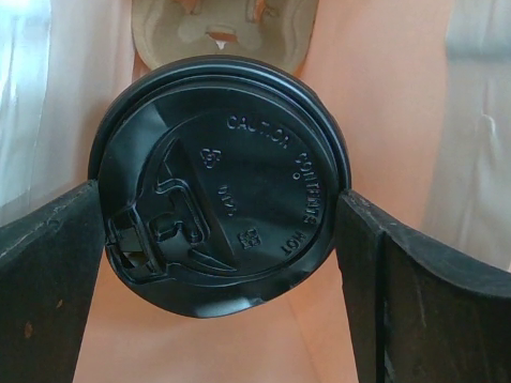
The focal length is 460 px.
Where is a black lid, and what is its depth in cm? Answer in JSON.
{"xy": [218, 167], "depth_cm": 13.6}
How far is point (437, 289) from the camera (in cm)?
7.0
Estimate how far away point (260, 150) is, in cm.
13.3
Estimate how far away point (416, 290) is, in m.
0.08
